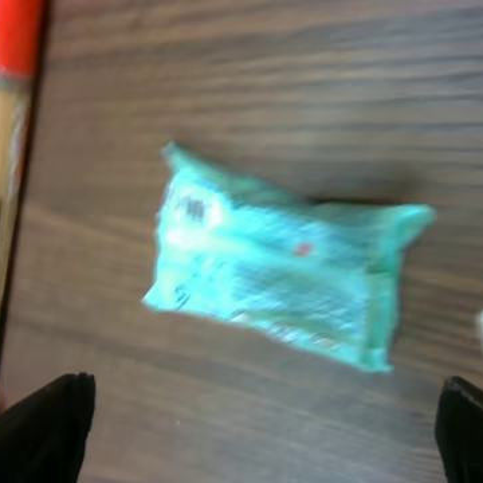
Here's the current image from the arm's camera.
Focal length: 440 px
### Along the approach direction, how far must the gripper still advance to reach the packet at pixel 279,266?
0.096 m

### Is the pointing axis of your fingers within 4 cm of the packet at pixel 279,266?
Yes

